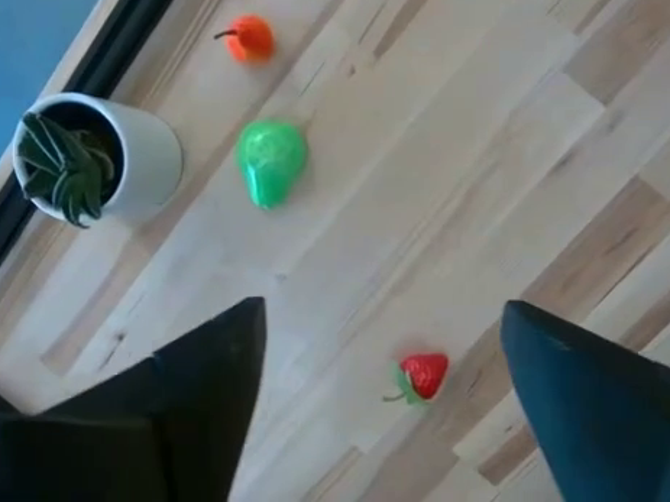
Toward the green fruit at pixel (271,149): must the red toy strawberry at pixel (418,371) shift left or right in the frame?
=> Left
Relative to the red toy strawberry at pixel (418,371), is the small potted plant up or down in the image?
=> Up
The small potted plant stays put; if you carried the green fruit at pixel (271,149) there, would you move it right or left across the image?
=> Left
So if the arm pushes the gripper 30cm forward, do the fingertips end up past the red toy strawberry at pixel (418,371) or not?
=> Yes
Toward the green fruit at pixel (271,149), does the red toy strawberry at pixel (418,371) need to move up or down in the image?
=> Up
